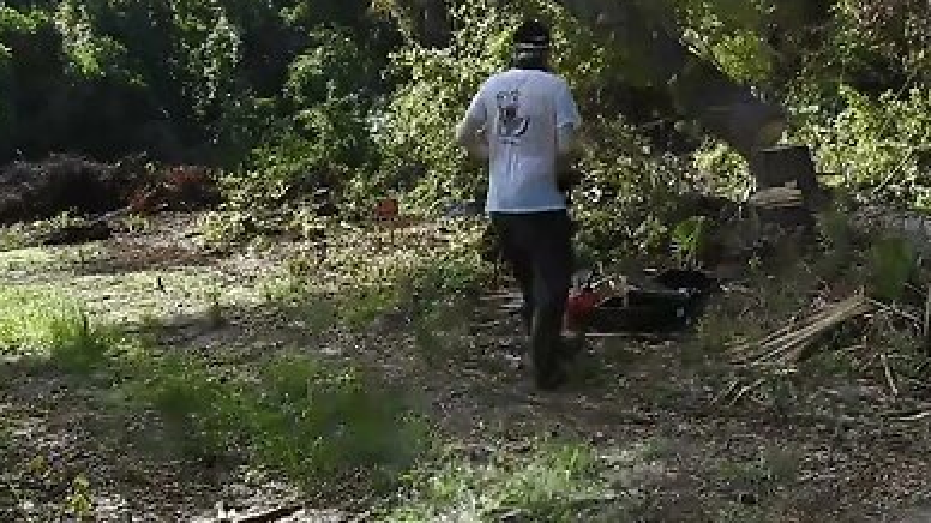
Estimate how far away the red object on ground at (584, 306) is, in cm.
730.5
